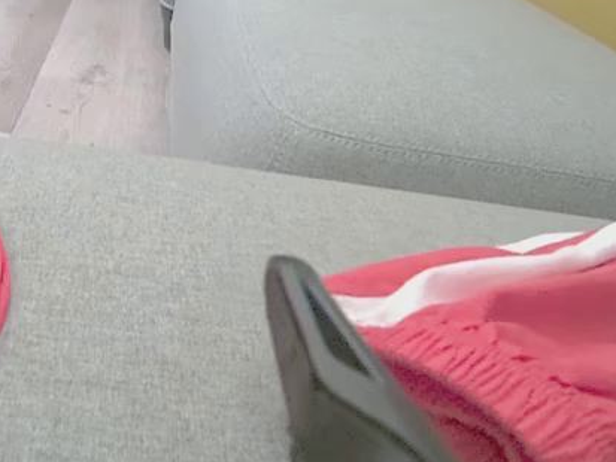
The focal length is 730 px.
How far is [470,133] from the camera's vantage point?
25.56 inches

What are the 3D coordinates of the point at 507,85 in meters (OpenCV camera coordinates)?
(0.176, -0.133, 0.727)

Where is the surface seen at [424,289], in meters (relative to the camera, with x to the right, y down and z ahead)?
(0.032, 0.017, 0.227)

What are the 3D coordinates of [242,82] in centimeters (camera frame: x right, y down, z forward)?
(-6.2, -14.3, 70.6)

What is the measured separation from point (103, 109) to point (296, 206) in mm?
1067

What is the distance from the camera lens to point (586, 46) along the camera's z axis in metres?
0.999

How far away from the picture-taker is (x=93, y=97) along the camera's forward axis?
1.389 metres

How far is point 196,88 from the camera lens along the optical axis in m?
0.866

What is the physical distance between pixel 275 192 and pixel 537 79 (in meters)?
0.452

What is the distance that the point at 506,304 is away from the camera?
228mm

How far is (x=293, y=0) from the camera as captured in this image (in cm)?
88.2

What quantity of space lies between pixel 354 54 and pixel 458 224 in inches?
14.03

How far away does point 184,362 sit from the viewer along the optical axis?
9.33 inches

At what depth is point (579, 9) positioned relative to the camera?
1.280m

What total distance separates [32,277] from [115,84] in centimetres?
129.9

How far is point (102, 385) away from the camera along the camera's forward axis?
0.217 meters
